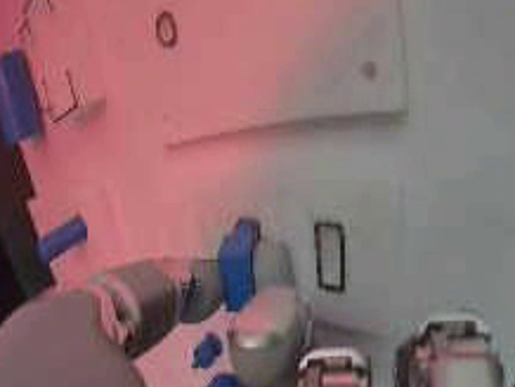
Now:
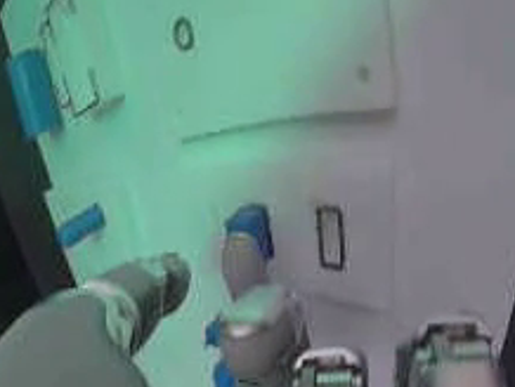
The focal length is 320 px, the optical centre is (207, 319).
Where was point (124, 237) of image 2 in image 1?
[108, 249]
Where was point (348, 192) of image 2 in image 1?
[351, 205]
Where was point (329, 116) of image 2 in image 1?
[330, 120]
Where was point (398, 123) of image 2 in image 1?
[408, 128]
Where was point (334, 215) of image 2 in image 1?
[334, 232]
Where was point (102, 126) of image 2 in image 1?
[84, 130]
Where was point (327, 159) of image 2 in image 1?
[327, 168]
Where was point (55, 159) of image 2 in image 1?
[37, 166]
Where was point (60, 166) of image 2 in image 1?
[42, 173]
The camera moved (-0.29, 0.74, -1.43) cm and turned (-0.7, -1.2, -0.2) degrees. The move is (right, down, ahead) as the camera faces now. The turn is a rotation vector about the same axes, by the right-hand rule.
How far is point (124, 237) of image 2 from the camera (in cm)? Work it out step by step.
Same point in image 1: (108, 249)
Lens distortion: too large to triangulate
Depth by eye ~ 24.3 cm
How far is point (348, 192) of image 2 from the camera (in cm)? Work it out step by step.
Same point in image 1: (351, 205)
Lens distortion: too large to triangulate
Depth by eye ~ 11.9 cm
